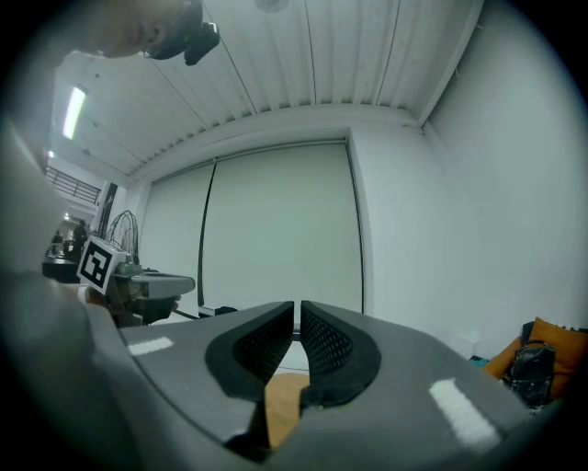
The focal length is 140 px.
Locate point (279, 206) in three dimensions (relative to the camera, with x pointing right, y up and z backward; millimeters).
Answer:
(-150, 266, -1382)

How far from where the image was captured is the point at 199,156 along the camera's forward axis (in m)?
1.635

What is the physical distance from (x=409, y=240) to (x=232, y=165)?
81.71 inches

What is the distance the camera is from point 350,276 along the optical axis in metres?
1.148

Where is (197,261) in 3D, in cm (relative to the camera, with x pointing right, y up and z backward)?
(-115.5, -34.6, -145.1)

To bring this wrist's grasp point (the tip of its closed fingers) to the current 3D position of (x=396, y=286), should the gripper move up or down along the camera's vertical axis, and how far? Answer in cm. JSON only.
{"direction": "down", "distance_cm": 35.5}

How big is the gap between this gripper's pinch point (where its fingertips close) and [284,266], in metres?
1.188

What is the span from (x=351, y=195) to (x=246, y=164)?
128.3 centimetres

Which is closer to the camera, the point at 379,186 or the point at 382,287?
the point at 382,287

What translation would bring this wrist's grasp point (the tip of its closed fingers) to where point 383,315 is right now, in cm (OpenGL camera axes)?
(68.0, -57.6, -74.6)

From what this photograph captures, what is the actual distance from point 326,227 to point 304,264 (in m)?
0.393

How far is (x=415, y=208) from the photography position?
37.63 inches

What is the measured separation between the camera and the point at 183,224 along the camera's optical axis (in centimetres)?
161.2

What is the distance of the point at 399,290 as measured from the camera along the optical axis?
86.9 cm

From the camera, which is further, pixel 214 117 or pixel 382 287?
pixel 214 117

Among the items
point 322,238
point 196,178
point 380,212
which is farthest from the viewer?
point 196,178

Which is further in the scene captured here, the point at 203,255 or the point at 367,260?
the point at 203,255

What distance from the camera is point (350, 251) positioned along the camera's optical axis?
1.187 metres

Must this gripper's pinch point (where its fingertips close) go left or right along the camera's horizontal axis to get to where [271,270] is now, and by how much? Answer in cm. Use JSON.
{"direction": "left", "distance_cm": 21.1}

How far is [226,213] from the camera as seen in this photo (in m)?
1.485

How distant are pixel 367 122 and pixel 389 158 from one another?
531 mm

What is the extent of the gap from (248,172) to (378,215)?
4.760ft

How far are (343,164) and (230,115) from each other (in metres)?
1.533

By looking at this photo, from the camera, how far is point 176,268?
150.6 cm

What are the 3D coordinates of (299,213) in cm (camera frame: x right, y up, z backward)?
(4.3, 18.4, -133.3)

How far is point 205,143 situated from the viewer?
1518mm

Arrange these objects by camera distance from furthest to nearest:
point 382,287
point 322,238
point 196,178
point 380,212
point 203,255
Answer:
1. point 196,178
2. point 203,255
3. point 322,238
4. point 380,212
5. point 382,287
